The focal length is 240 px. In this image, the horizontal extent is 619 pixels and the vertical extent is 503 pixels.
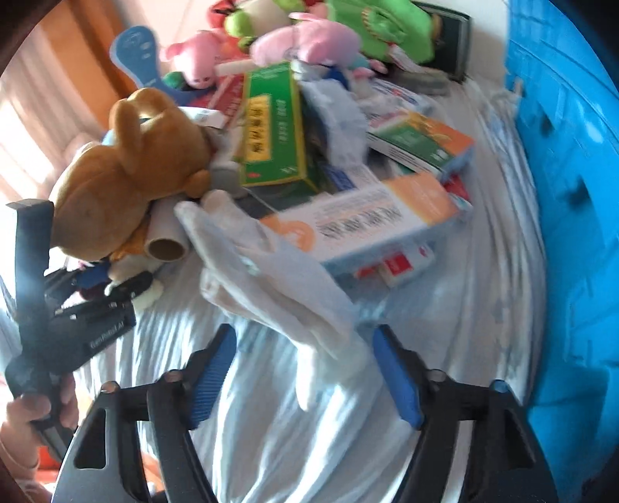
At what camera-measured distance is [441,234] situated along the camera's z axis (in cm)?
15.1

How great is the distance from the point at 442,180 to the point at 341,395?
19.1 cm

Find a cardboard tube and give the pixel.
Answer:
(166, 240)

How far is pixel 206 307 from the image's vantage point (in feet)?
0.621

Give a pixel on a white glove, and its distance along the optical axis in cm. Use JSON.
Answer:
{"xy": [279, 279], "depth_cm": 11.2}

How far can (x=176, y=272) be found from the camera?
0.211 meters

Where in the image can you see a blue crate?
[572, 193]

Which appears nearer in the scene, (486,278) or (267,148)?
(486,278)

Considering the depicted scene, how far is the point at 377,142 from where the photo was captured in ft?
0.666

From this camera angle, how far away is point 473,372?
0.418 feet

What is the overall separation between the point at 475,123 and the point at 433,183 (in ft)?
0.746

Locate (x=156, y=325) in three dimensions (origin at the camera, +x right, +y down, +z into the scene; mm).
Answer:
(-141, 58, 190)

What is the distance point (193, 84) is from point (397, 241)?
33.9 centimetres

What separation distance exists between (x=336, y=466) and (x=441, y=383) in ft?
0.375

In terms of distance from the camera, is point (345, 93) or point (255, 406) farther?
point (345, 93)

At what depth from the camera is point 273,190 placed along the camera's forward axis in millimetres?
191

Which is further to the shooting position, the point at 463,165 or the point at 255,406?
the point at 463,165

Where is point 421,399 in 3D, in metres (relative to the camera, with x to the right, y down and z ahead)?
(0.038, 0.043, 0.061)

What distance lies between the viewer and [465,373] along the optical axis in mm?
129

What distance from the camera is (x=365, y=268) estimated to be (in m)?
0.172
